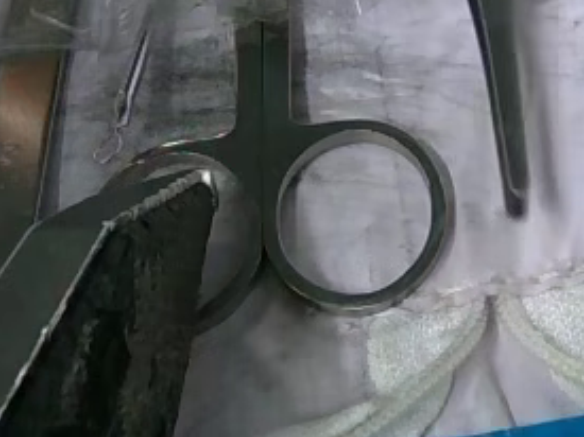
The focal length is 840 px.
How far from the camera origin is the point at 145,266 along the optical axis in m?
0.083

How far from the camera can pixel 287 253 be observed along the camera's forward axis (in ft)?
0.335

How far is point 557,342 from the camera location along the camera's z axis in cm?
9.0

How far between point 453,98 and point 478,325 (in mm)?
34

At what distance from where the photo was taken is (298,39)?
118 millimetres

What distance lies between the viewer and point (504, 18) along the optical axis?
4.46 inches

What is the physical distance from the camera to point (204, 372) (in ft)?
0.319

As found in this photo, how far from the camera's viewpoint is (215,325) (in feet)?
0.318

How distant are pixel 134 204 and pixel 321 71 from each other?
4.1 centimetres

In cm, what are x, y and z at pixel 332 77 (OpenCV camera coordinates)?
(0.6, -2.0, 11.5)

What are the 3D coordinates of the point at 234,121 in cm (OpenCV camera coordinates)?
(-0.7, -1.3, 11.2)

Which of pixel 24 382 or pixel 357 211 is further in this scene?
pixel 357 211

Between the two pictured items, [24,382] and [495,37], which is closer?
[24,382]

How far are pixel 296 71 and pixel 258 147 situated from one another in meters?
0.014

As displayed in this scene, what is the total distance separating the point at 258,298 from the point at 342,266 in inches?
0.42

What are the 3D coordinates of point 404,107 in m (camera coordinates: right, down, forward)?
(0.015, -0.015, 0.112)

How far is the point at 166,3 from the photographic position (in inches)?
4.90

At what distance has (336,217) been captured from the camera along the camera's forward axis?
105mm

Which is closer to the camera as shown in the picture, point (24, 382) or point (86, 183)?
point (24, 382)

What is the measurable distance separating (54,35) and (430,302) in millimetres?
67

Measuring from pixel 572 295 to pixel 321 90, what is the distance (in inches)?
1.73
